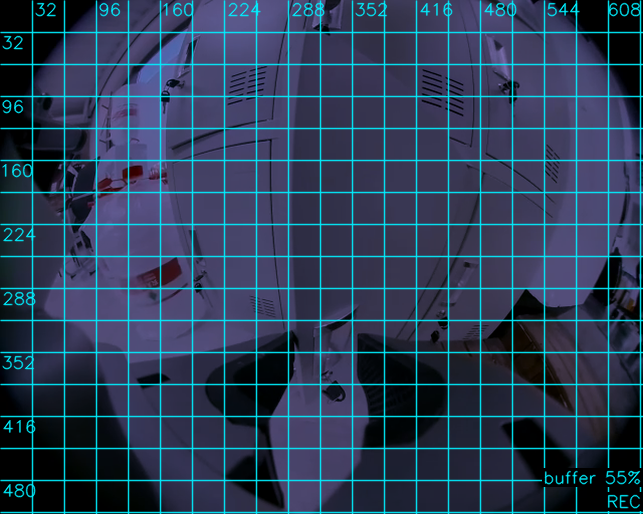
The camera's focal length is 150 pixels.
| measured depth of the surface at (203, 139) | 19.6 centimetres |
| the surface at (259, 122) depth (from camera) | 17.9 centimetres |
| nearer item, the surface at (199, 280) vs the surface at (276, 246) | The surface at (276, 246) |
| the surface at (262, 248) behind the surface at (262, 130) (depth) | 9.5 centimetres |
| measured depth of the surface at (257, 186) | 22.9 centimetres |
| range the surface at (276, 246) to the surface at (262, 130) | 19.7 centimetres |
